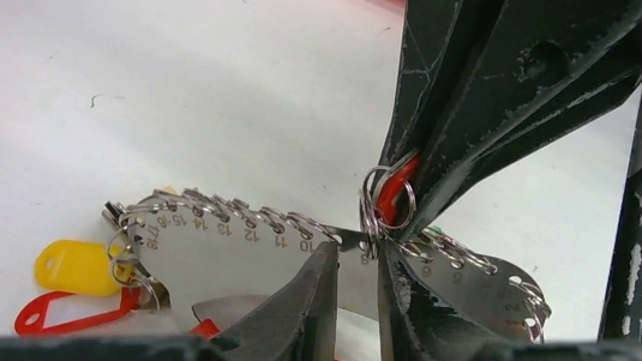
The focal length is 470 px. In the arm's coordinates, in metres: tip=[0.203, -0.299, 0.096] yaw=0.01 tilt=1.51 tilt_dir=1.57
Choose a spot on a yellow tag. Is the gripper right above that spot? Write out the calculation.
Yellow tag: pixel (72, 265)
Where the gripper would land: (356, 250)
Gap right in the image ~ -0.109 m
Gap up in the image ~ 0.019 m (measured in the arm's xy plane; from this camera angle, the point appears below the landing spot)
Image right, in the arm's axes = (cos(yaw), sin(yaw)) = (cos(0.01), sin(0.01)) = (1.000, 0.010)
Image up, in the arm's axes = (-sin(yaw), cos(yaw)) = (-0.010, 1.000)
Move = gap right * image right + gap up * image up = -0.109 * (1.000, 0.010) + 0.019 * (-0.010, 1.000) = (-0.109, 0.018) m
Goal = tip + move = (0.203, -0.299) + (-0.109, 0.018) = (0.094, -0.281) m
Distance to move = sqrt((-0.109)**2 + 0.018**2) = 0.110 m
Lined up (within 0.02 m)? 0.110 >= 0.02, so no
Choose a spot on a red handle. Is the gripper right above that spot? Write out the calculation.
Red handle: pixel (29, 323)
Where the gripper would land: (356, 250)
Gap right in the image ~ -0.120 m
Gap up in the image ~ -0.004 m
Image right, in the arm's axes = (cos(yaw), sin(yaw)) = (cos(0.01), sin(0.01)) = (1.000, 0.010)
Image up, in the arm's axes = (-sin(yaw), cos(yaw)) = (-0.010, 1.000)
Move = gap right * image right + gap up * image up = -0.120 * (1.000, 0.010) + (-0.004) * (-0.010, 1.000) = (-0.120, -0.005) m
Goal = tip + move = (0.203, -0.299) + (-0.120, -0.005) = (0.083, -0.304) m
Distance to move = sqrt((-0.120)**2 + (-0.005)**2) = 0.120 m
Lined up (within 0.02 m)? 0.120 >= 0.02, so no
